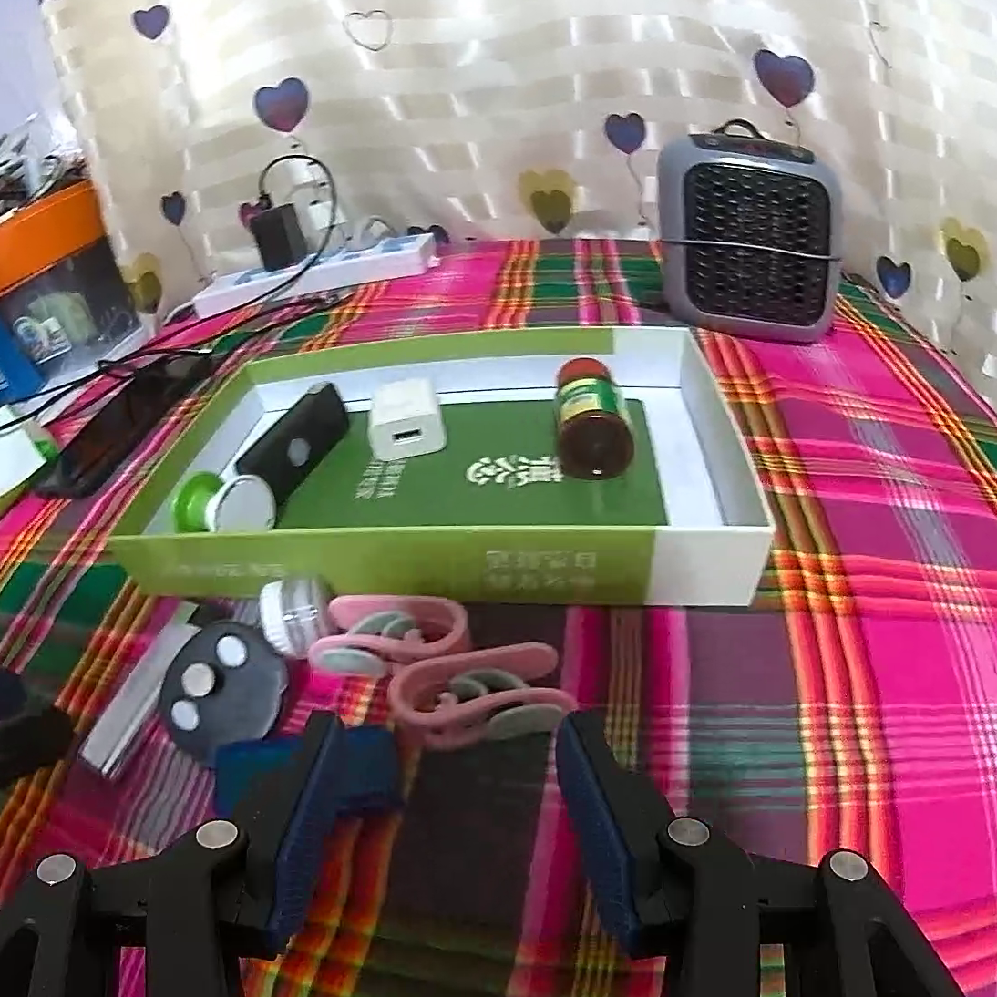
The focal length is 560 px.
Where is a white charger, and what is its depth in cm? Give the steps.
Location: (406, 421)
Edges: (368, 427), (440, 411)
Size in the image = sqrt((440 - 368)^2 + (427 - 411)^2) = 74 px
Physical size: about 3.2 cm
Distance = focal length * physical size / size in the image = 560 * 3.2 / 74 = 24.2 cm
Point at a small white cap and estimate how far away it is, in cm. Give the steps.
Location: (294, 611)
Edges: (288, 579), (296, 660)
Size in the image = sqrt((296 - 288)^2 + (660 - 579)^2) = 81 px
Physical size: about 2.5 cm
Distance = focal length * physical size / size in the image = 560 * 2.5 / 81 = 17.3 cm
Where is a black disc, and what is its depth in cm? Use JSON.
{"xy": [218, 688], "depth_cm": 16.0}
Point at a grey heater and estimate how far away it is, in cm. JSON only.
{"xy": [751, 237], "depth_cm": 24.3}
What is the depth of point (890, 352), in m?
0.278
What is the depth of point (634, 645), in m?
0.167
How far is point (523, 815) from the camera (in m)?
0.138
